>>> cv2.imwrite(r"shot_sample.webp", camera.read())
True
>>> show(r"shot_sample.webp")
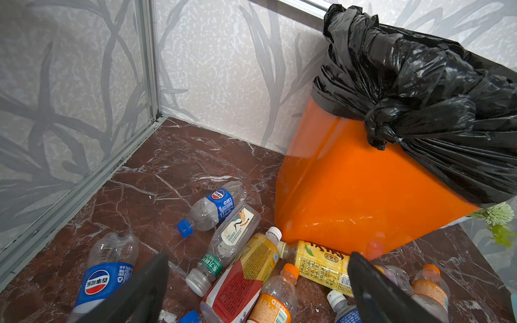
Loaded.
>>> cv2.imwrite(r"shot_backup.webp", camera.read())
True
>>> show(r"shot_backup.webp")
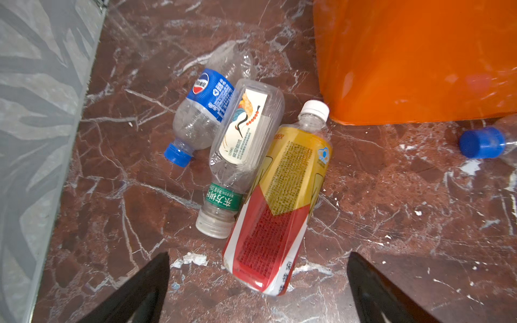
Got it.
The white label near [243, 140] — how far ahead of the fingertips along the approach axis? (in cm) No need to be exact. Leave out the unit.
11
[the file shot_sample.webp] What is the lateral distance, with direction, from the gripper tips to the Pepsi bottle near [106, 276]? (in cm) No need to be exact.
20 left
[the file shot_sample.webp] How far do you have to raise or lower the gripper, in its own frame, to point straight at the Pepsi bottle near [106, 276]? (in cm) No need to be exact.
15 down
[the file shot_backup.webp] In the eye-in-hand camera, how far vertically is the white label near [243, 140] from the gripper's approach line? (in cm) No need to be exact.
2 up
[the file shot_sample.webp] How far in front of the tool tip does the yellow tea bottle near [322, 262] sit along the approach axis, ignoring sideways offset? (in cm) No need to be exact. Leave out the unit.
16
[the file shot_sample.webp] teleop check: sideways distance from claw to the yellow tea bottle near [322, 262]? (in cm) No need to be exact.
12 right
